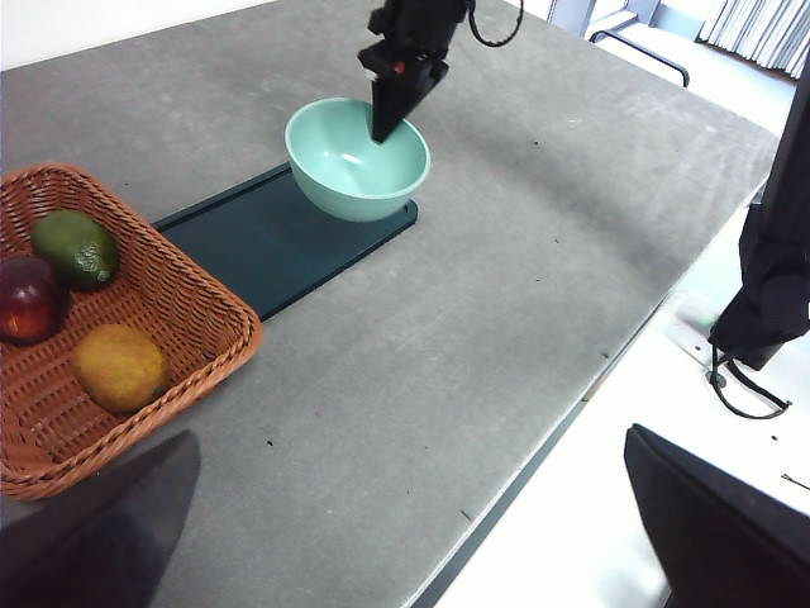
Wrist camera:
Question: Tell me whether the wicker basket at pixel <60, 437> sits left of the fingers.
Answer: yes

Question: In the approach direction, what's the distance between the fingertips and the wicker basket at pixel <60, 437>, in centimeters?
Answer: 25.0 cm

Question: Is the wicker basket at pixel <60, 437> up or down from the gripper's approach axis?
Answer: down

